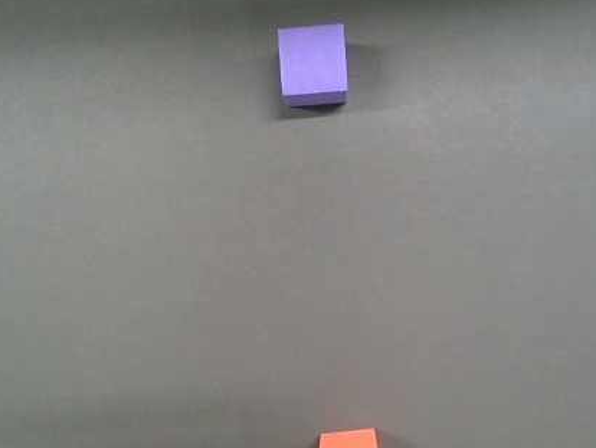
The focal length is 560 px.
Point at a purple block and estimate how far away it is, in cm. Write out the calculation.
Location: (311, 51)
Edges: (310, 27), (316, 104)
Apparent span = sqrt((316 - 310)^2 + (104 - 27)^2) = 77 px
Physical span ≈ 6.9 cm
Depth = focal length * physical span / apparent span = 560 * 6.9 / 77 = 50.2 cm
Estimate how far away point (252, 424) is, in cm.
62.5
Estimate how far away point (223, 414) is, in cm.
62.5
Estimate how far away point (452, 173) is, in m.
0.58
